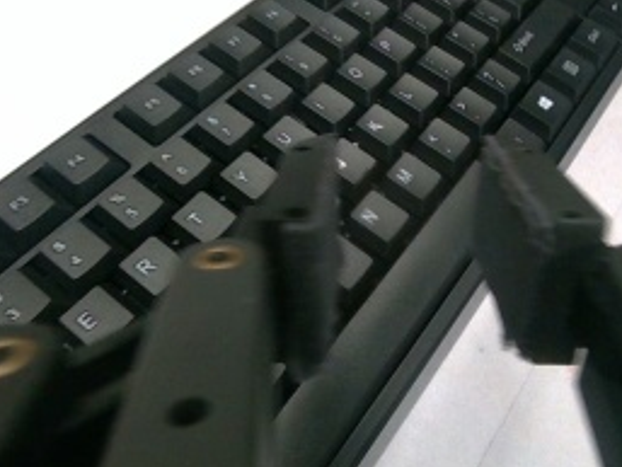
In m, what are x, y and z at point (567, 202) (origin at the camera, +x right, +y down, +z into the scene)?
(0.043, -0.005, 0.084)

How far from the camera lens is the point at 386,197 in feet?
0.535

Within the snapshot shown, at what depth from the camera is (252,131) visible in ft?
0.553

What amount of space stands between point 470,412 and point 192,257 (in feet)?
0.335

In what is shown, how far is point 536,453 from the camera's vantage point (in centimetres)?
14.1

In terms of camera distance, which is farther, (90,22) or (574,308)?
(90,22)

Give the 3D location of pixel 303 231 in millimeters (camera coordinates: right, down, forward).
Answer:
(-1, 0, 82)

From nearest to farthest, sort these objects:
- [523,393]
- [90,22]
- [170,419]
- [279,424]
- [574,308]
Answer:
1. [170,419]
2. [574,308]
3. [279,424]
4. [523,393]
5. [90,22]

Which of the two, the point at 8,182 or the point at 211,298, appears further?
the point at 8,182

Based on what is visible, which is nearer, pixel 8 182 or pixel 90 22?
pixel 8 182

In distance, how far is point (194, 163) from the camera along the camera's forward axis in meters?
0.161

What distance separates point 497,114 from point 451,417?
10.2cm

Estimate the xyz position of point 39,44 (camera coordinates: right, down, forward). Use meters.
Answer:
(-0.103, -0.073, 0.214)

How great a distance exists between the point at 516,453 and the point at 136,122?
0.150 metres

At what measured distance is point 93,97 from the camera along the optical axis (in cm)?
20.1

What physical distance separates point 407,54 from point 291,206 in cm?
12.3

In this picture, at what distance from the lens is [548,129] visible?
0.573ft

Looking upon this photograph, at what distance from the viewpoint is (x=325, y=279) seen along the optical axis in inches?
3.35

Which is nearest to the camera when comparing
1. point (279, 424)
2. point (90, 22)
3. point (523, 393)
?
point (279, 424)

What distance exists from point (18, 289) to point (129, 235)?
0.095 ft

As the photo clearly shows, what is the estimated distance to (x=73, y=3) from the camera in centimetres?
22.6

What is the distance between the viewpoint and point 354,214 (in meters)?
0.155

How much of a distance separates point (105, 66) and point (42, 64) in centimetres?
2.2
